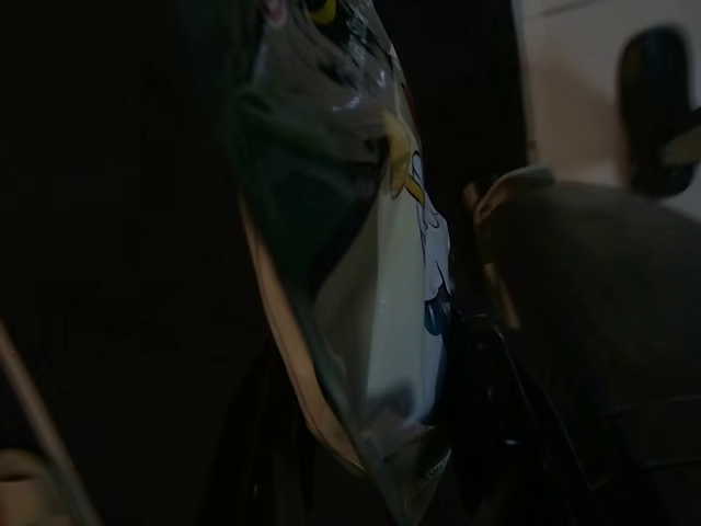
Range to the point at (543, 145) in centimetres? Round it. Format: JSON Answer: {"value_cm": 54}
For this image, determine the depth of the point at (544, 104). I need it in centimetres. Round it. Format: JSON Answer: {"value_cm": 53}
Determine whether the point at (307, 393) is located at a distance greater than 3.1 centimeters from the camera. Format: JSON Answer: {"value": true}
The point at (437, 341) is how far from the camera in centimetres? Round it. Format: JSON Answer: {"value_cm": 8}
